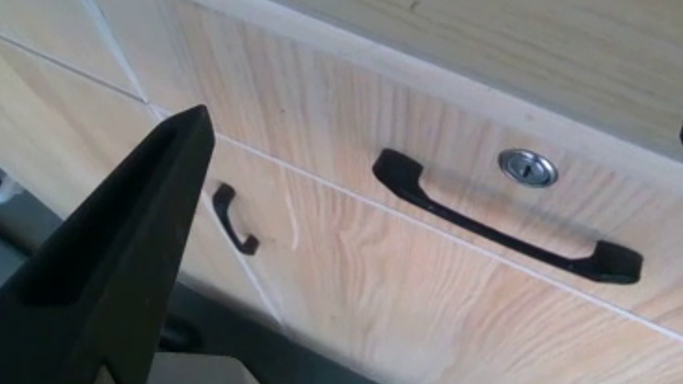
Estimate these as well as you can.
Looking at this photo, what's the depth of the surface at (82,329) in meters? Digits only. 0.076
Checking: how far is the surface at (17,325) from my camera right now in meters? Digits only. 0.076
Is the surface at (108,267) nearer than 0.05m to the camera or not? No.
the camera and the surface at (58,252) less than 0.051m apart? No.
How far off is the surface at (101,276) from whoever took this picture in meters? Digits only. 0.083
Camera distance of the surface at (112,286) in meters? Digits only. 0.083
